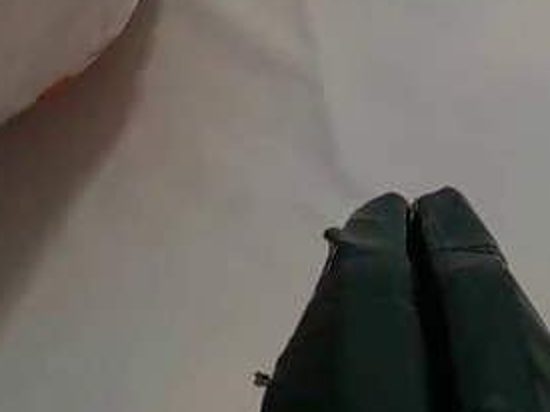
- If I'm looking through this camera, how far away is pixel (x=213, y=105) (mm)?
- 375 millimetres.
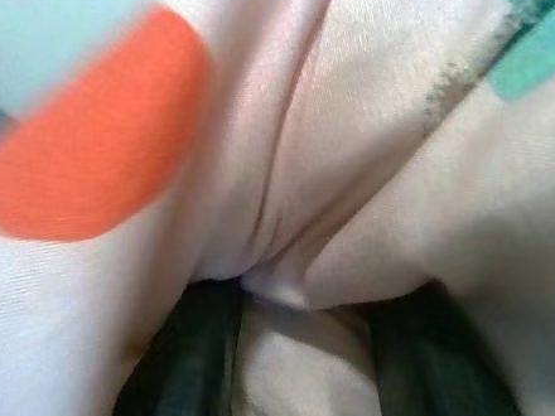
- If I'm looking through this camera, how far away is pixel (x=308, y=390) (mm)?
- 88 millimetres.
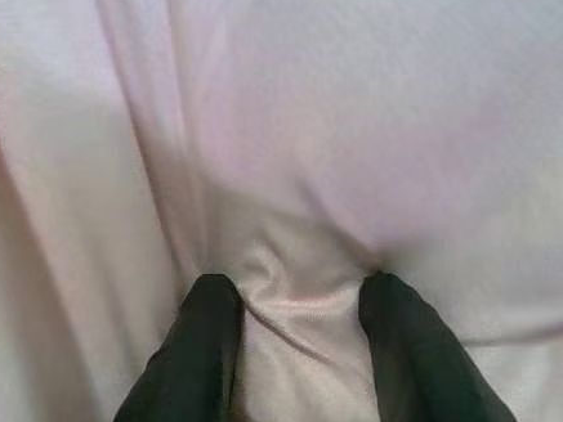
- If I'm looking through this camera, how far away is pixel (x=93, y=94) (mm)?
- 87 millimetres.
